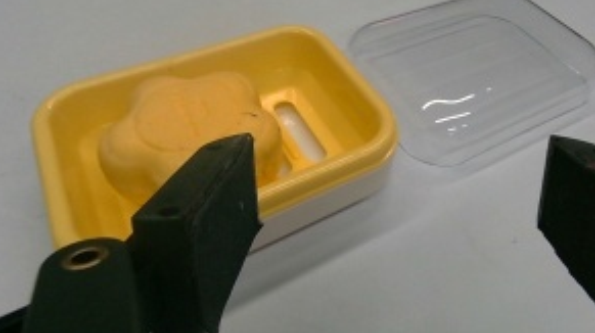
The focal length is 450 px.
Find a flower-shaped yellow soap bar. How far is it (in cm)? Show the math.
Pixel: (189, 113)
Edge pixels: (99, 147), (275, 120)
Size in the image = sqrt((275 - 99)^2 + (147 - 120)^2) = 178 px
Real size: about 6.2 cm
Depth = focal length * real size / size in the image = 450 * 6.2 / 178 = 15.7 cm
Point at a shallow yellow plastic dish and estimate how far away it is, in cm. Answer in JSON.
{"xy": [328, 107], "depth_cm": 21.5}
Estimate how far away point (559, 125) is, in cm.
23.9
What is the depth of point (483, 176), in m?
0.21
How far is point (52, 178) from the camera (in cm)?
15.4
